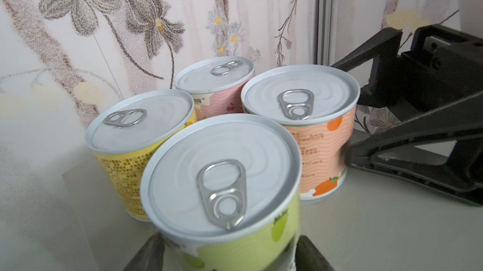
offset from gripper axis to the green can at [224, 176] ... Left by 0.1cm; up by 2.6cm.
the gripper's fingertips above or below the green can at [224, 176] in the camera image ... Below.
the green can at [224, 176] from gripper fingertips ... 2.8cm.
